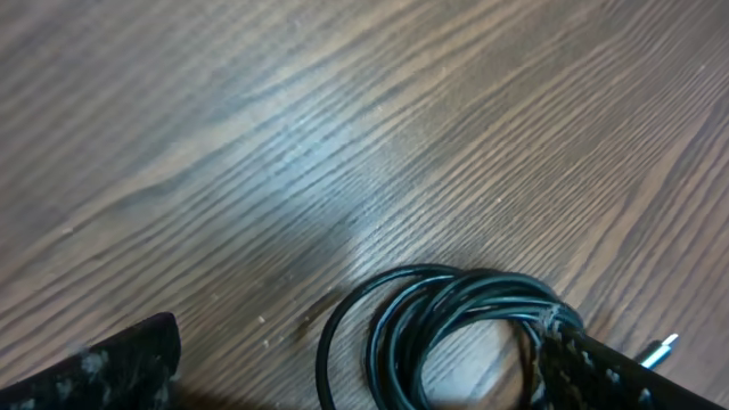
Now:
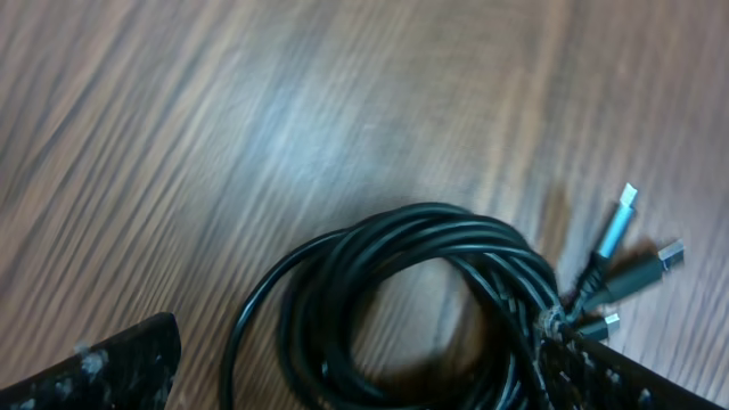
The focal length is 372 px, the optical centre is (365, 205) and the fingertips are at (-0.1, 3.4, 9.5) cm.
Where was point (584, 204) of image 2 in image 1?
[622, 332]
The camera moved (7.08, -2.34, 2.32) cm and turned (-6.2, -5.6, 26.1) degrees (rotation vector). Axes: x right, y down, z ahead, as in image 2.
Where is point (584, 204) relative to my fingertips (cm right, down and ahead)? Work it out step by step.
Same point in image 1: (622, 332)
Lens distortion: small
Corrected for the turn = (622, 332) rotated by (6.2, 5.6, -26.1) degrees = (698, 157)
Disparity in x = 698 - 584 = 114 px
Pixels from centre = 698 - 365 = 333 px
Depth = (focal length · move right - pixels from centre · move ahead) / disparity = (372 · 7.08 - 333 · 2.32) / 114 = (2633.76 - 772.56) / 114 = 1861.2 / 114 = 16.3 cm
Right of the camera = (x - centre x) · depth / focal length = (584 - 365) · 16.3 / 372 = 9.6 cm
Down from the camera = (y - centre y) · depth / focal length = (204 - 205) · 16.3 / 372 = 0.0 cm
From the fingertips = (right, down, depth) - fingertips = (9.6, 0.0, 16.3) - (-0.1, 3.4, 9.5) = (9.7, -3.4, 6.8) cm
Would the fingertips close on that exact spot? no
